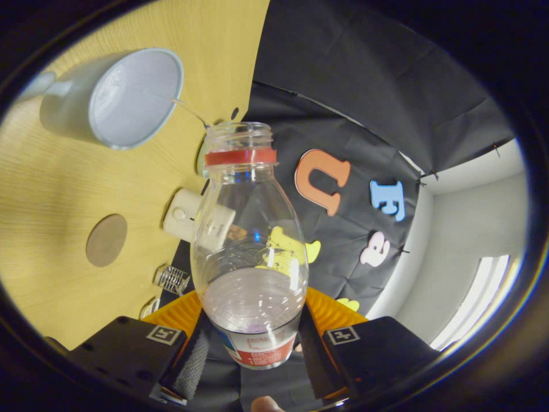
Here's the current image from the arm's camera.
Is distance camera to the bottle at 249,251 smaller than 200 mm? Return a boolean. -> true
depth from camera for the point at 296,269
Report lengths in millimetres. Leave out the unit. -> 91
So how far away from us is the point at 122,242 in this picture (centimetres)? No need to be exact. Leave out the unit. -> 31
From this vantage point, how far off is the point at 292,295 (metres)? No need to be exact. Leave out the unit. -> 0.09
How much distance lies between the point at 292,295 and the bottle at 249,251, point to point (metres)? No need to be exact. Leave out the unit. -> 0.04
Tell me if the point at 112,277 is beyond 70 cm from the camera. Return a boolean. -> false
